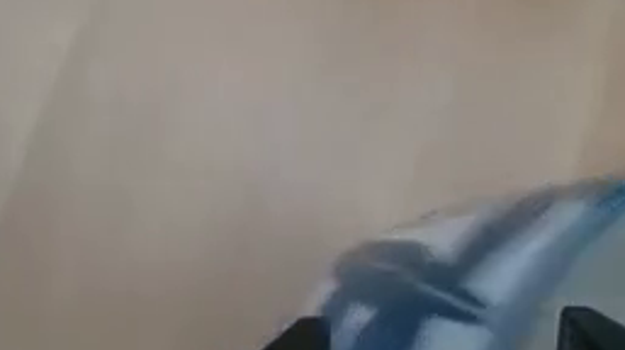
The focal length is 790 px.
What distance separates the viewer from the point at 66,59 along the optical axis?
181 millimetres

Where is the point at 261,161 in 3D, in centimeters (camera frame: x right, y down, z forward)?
(-1.2, -0.3, 19.4)

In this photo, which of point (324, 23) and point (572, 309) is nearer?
point (572, 309)

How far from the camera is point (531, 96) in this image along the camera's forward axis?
0.737 ft

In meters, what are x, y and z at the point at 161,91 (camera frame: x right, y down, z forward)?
(-0.035, -0.019, 0.188)

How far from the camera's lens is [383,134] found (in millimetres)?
207

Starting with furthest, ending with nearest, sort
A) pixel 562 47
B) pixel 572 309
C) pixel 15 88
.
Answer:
pixel 562 47 → pixel 15 88 → pixel 572 309

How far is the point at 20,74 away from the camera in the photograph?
177 millimetres

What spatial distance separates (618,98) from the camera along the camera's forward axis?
0.774 feet

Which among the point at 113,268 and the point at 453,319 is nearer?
the point at 453,319

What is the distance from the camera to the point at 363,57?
0.207 m

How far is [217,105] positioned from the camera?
192 mm

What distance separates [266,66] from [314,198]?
0.034m

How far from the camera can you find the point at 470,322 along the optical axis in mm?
110

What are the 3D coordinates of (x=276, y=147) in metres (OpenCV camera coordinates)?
(-0.009, -0.007, 0.196)

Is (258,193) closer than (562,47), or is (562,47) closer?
(258,193)

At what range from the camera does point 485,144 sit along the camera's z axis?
0.713 feet

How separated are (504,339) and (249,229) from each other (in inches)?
3.81

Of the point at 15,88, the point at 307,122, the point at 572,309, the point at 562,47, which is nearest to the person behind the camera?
the point at 572,309

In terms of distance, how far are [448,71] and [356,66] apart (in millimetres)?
28

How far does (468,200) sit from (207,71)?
0.077 metres
